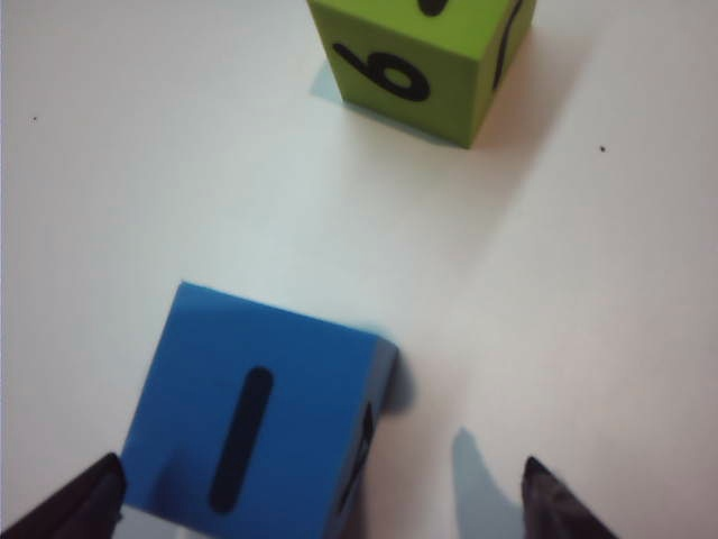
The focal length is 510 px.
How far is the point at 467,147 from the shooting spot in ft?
0.55

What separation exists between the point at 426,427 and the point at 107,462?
0.09 metres

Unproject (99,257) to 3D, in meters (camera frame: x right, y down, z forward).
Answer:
(-0.095, -0.005, 0.181)

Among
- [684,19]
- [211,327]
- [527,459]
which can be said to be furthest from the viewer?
[684,19]

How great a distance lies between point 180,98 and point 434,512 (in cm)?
16.6

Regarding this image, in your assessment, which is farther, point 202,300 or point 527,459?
point 527,459

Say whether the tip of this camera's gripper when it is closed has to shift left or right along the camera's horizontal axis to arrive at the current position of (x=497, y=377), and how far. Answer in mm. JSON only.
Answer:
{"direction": "right", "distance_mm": 48}

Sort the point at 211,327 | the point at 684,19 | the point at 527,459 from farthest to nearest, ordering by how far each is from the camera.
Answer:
1. the point at 684,19
2. the point at 527,459
3. the point at 211,327

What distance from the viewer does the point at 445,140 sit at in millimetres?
172

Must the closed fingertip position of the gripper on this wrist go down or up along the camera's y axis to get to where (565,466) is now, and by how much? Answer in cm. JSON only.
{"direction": "down", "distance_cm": 1.8}

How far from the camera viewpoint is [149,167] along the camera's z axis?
0.610 ft

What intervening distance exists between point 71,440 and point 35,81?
0.454 ft

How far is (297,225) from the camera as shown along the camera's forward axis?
17.3cm

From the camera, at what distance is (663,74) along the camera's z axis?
166 mm

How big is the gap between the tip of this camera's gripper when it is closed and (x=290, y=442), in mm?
17

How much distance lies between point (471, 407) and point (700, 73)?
129mm

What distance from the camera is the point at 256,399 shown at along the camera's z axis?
4.44 inches

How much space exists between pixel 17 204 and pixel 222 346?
0.13 meters

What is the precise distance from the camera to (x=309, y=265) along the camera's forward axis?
17.0 centimetres

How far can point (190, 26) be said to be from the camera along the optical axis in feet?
0.64

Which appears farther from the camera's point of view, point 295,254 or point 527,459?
point 295,254

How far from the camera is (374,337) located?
112mm

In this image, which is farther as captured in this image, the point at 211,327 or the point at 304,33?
the point at 304,33

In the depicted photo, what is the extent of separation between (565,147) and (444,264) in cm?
5.5

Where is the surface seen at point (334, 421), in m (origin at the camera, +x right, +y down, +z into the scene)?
(-0.007, 0.032, 0.110)

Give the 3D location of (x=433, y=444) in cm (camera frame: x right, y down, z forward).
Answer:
(1.9, 5.2, 15.3)

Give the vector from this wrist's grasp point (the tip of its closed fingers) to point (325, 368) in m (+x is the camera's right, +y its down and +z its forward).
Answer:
(0.000, -0.016, 0.017)
